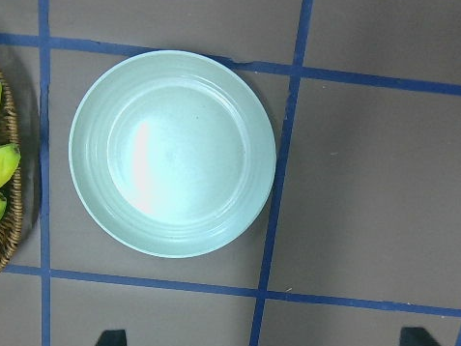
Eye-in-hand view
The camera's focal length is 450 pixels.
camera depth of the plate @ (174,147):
445 millimeters
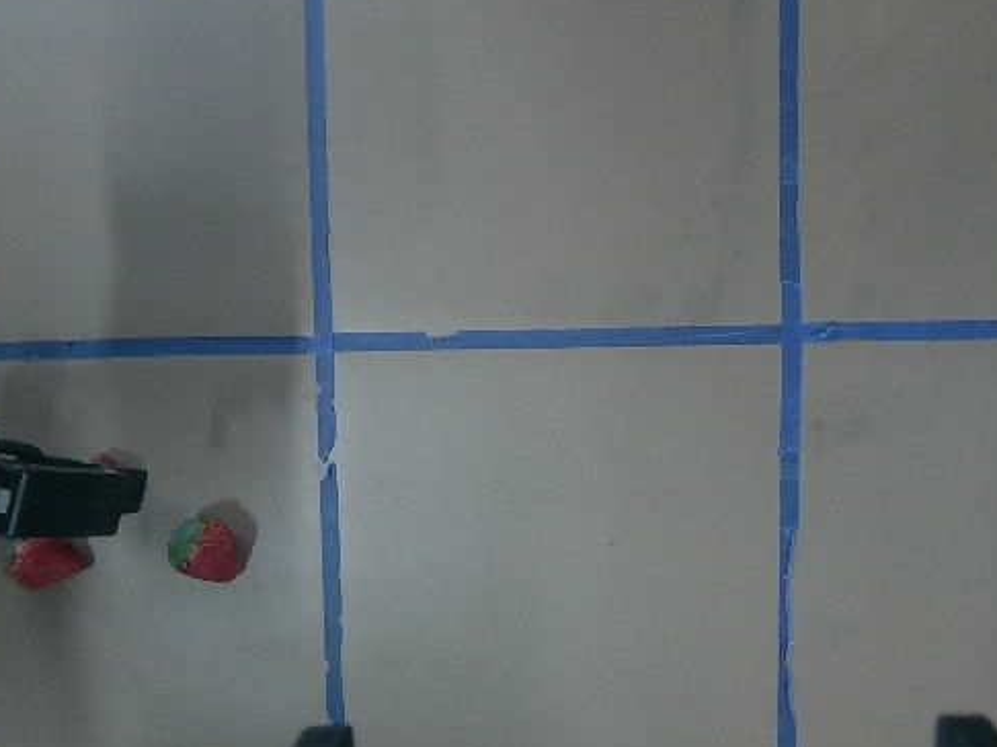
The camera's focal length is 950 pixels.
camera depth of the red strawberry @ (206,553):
482 millimeters
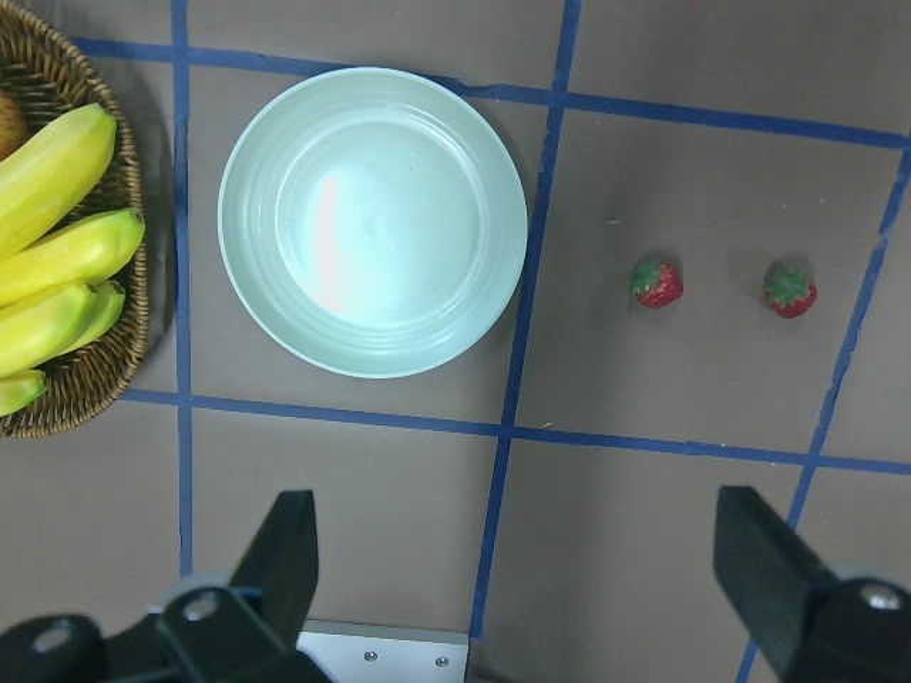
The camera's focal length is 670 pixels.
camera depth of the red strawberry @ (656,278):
437 millimeters
